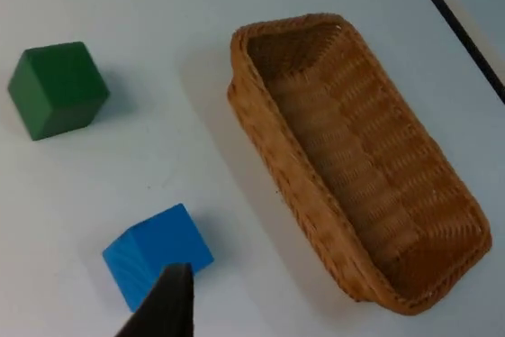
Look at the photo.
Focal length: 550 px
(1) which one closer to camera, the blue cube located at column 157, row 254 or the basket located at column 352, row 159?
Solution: blue cube
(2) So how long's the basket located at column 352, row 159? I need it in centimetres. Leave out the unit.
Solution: 29.8
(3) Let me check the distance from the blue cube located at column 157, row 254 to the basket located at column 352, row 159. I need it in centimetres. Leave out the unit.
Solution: 30.4
